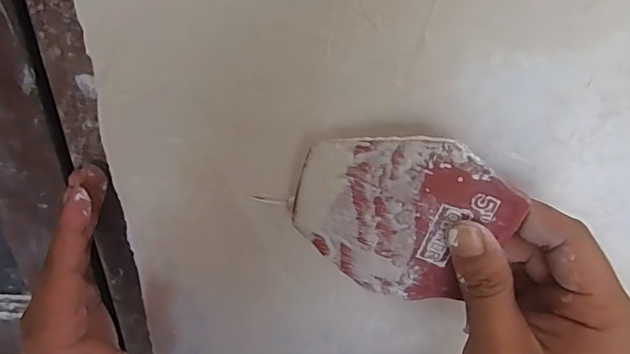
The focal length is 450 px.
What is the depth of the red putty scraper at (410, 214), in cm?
22.7
